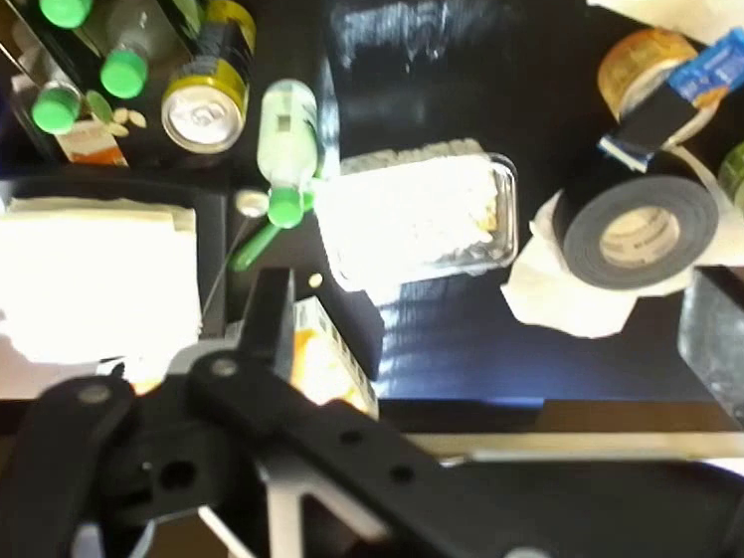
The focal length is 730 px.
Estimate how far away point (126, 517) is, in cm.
11.0
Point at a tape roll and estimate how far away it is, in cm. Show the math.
Position in the image: (637, 218)
Edge pixels: (552, 218), (718, 223)
Size in pixels = √((718 − 552)² + (223 − 218)²) = 166 px
Physical size ≈ 15.9 cm
Distance from the camera = focal length × physical size / size in pixels = 730 × 15.9 / 166 = 69.9 cm
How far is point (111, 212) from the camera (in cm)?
64.1
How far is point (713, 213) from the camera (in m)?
0.71
